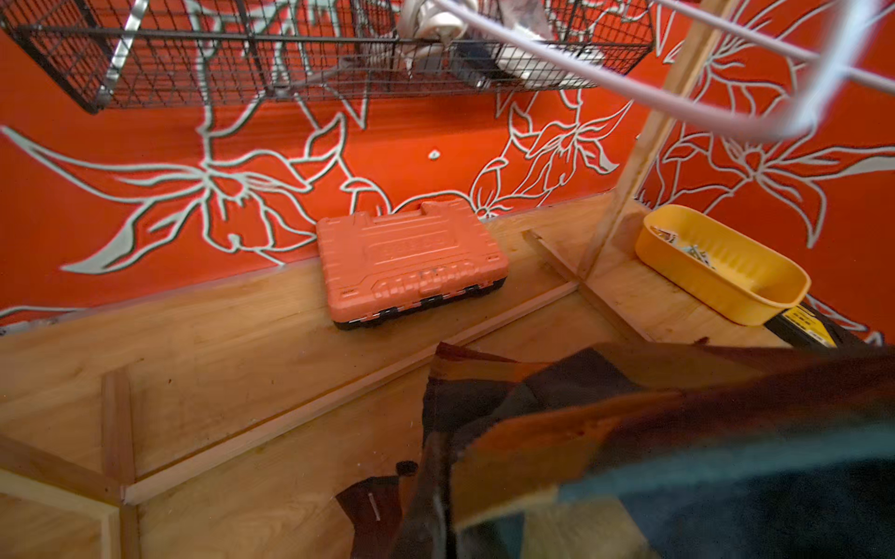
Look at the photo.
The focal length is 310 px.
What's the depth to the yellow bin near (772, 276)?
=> 56.1 cm
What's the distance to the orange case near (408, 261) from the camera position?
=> 45.7 cm
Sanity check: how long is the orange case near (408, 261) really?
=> 26.2 cm
